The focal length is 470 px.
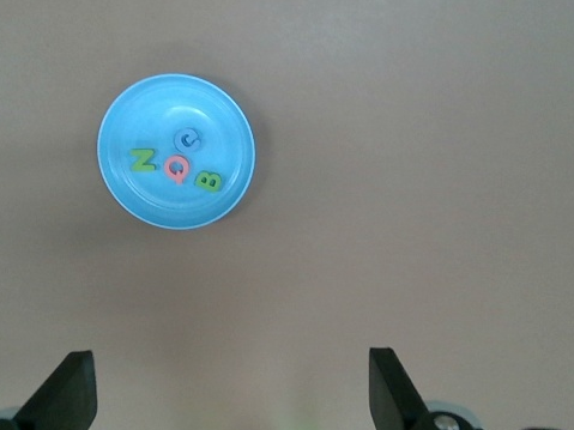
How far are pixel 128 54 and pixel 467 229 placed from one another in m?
0.505

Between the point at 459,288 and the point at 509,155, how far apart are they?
0.197 m

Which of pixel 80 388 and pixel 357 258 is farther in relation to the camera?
pixel 357 258

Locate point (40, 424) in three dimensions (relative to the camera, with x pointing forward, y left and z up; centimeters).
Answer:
(11.4, 6.1, -5.2)

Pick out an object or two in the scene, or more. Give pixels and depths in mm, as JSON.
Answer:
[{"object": "blue plate", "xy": [131, 114], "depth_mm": 571}]

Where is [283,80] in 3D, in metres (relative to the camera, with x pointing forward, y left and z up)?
(0.578, 0.005, 0.170)

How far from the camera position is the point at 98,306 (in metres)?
0.659

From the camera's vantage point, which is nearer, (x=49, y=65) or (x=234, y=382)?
(x=49, y=65)

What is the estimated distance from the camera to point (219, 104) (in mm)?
573

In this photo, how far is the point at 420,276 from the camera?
0.669 meters

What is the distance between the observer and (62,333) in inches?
26.36

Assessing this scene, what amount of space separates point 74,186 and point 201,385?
0.348 meters

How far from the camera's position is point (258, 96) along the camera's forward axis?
0.582m

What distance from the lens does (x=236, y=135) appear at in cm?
58.8

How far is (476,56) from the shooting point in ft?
1.907

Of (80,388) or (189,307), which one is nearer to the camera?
(80,388)

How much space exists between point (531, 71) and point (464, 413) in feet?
1.685

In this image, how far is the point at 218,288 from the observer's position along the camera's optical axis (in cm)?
66.0
